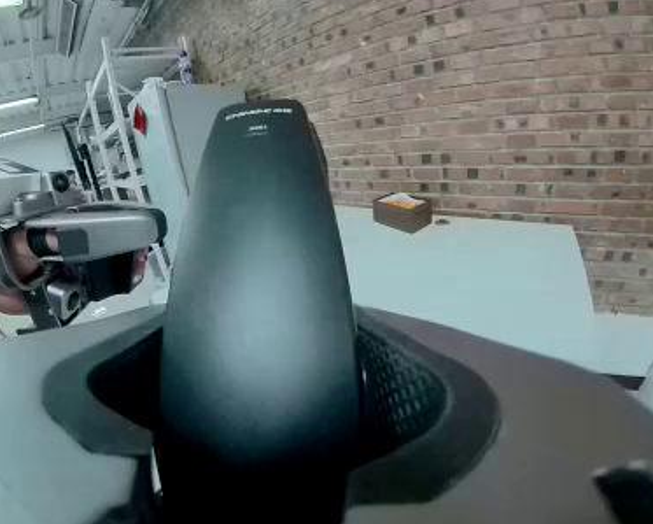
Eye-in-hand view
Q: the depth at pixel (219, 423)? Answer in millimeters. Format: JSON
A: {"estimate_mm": 75}
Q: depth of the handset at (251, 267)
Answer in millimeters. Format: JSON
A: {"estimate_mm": 85}
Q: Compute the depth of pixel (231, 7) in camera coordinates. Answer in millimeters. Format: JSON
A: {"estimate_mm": 1021}
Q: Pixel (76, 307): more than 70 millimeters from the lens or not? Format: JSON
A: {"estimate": true}
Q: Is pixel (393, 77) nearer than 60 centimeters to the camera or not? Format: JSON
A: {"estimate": false}
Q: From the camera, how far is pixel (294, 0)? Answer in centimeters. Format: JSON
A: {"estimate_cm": 86.2}
